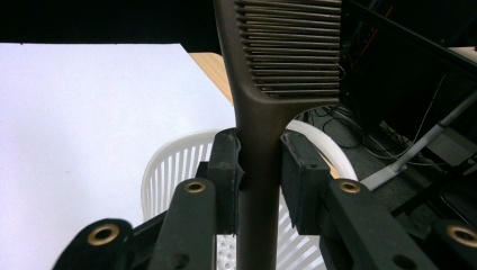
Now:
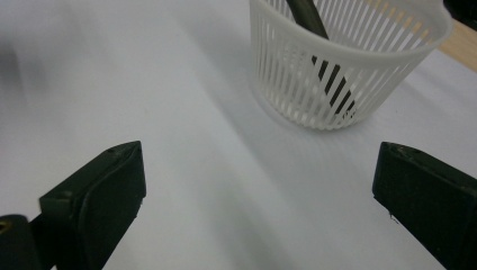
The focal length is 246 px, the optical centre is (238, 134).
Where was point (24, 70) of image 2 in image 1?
out of view
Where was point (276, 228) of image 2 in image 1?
out of view
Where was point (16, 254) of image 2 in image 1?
on the gripper
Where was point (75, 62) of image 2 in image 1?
out of view
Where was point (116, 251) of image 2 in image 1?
out of view
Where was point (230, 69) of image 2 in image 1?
hidden
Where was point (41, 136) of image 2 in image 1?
out of view
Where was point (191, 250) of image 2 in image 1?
out of view
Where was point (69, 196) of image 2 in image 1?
on the gripper
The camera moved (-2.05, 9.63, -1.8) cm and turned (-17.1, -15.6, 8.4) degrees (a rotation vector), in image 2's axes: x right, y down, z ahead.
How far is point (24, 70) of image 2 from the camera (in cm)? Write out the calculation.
Same point in image 1: out of view, so can't triangulate
Depth by eye ≈ 26.5 cm
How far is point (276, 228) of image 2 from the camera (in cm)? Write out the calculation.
Same point in image 1: out of view, so can't triangulate
Depth by eye ≈ 17.6 cm
